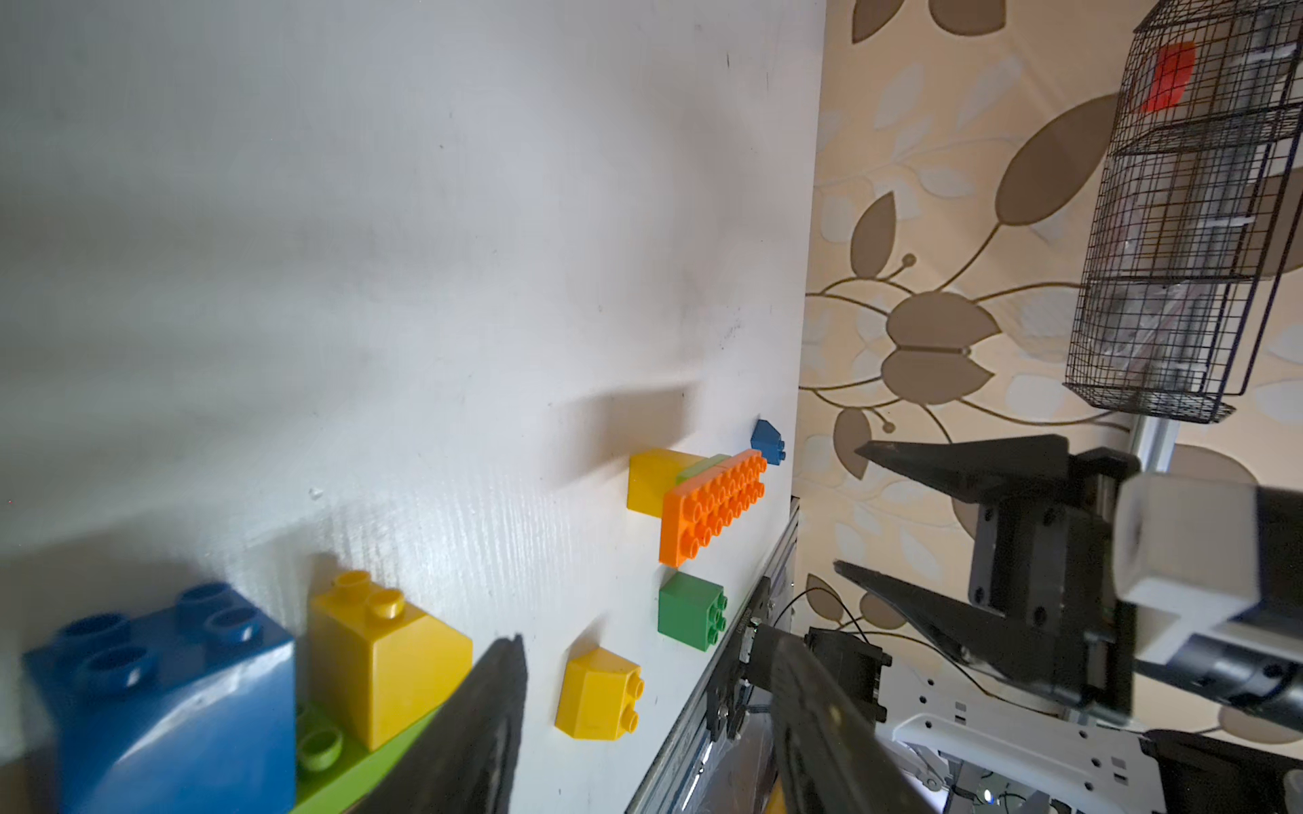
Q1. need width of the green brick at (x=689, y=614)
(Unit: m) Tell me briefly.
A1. I'd estimate 0.050 m.

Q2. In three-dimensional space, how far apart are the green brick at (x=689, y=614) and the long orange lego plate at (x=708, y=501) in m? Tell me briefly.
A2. The distance is about 0.137 m.

